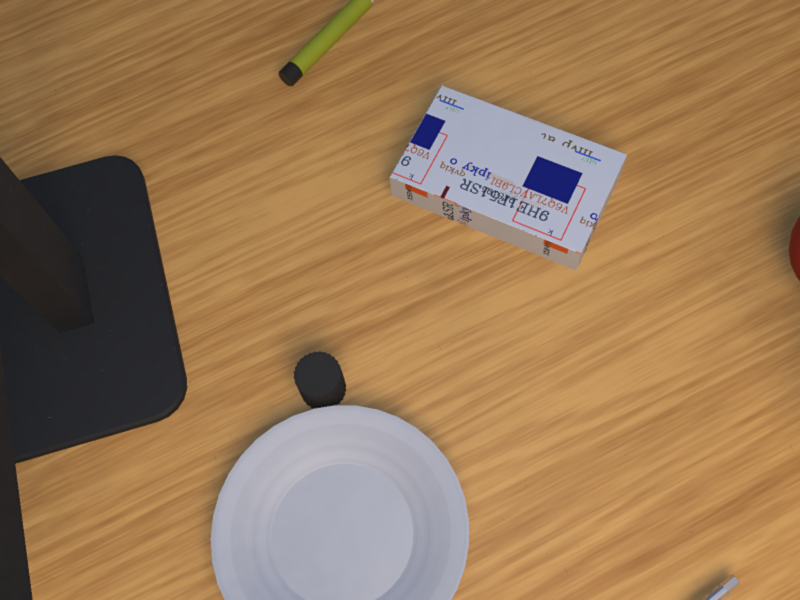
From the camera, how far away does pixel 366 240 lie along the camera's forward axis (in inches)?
27.73

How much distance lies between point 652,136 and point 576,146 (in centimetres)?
7.3

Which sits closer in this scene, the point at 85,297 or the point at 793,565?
the point at 793,565

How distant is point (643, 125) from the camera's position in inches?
28.76

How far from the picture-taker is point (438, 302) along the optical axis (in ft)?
2.235

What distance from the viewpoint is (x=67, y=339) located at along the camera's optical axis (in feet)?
2.214

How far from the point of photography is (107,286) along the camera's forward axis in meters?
0.690

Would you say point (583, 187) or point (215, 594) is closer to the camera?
point (215, 594)

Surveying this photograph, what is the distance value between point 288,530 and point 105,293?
0.220 metres

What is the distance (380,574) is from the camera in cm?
60.5

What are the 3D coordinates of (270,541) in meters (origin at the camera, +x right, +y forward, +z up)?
(-0.084, 0.616, -0.156)

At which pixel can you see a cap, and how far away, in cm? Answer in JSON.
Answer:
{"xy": [320, 380], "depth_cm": 62.9}

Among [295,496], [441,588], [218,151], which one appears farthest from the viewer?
[218,151]

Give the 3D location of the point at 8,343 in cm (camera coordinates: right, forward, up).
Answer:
(-27.8, 67.6, -3.1)

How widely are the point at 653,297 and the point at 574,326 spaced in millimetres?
61

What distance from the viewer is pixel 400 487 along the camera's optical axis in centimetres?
62.5

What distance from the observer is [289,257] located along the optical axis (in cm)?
70.2

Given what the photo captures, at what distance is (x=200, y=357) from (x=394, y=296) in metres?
0.144
